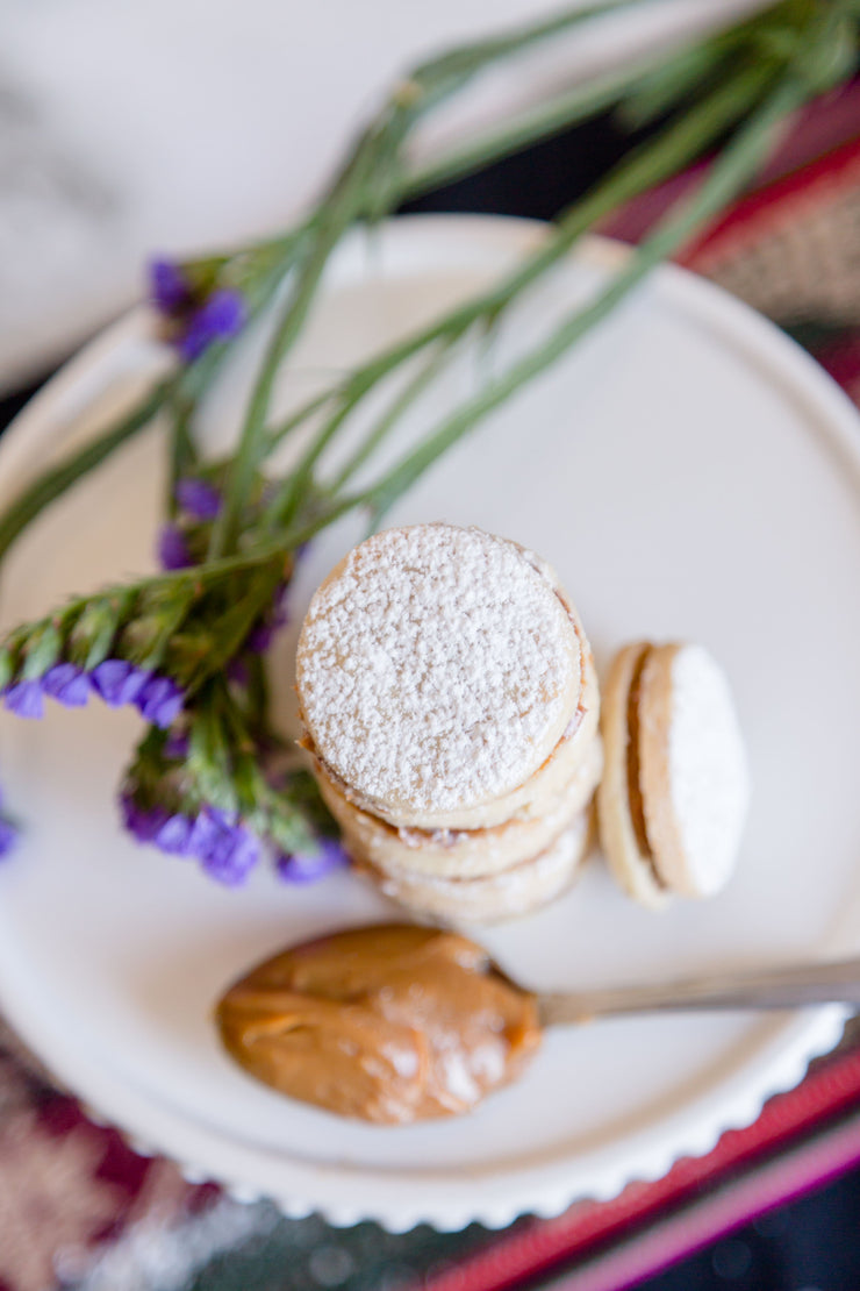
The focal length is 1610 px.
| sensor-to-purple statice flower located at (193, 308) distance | 32.9 cm |
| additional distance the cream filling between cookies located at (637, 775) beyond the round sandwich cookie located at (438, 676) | 4.5 cm |
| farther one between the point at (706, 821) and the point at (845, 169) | the point at (845, 169) |
